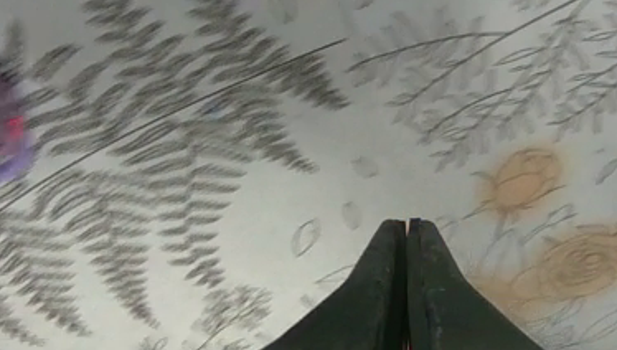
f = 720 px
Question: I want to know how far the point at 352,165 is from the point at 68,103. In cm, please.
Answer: The distance separating the point at 352,165 and the point at 68,103 is roughly 6.2 cm.

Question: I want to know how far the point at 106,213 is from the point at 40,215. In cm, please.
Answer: The distance separating the point at 106,213 and the point at 40,215 is roughly 1.4 cm.

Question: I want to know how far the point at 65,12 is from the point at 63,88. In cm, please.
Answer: The distance separating the point at 65,12 and the point at 63,88 is roughly 1.7 cm.

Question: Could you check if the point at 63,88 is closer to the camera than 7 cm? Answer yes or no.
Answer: No

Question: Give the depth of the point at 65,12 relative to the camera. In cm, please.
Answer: Measured from the camera, the point at 65,12 is 14.1 cm away.

